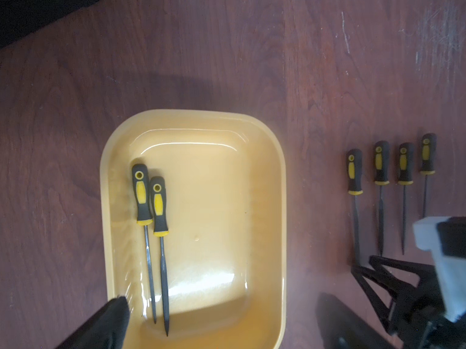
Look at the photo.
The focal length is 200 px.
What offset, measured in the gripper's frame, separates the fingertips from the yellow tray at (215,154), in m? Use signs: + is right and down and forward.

[-0.011, -0.007, +0.176]

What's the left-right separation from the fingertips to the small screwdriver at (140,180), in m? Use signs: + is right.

-0.088

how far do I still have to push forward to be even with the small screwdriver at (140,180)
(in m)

0.132

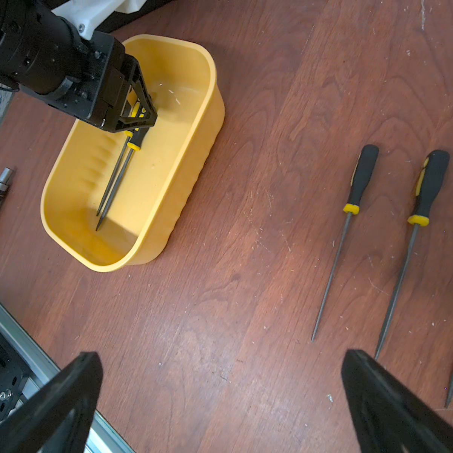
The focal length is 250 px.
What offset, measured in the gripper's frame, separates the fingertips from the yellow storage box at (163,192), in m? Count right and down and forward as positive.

[-0.060, -0.003, +0.168]

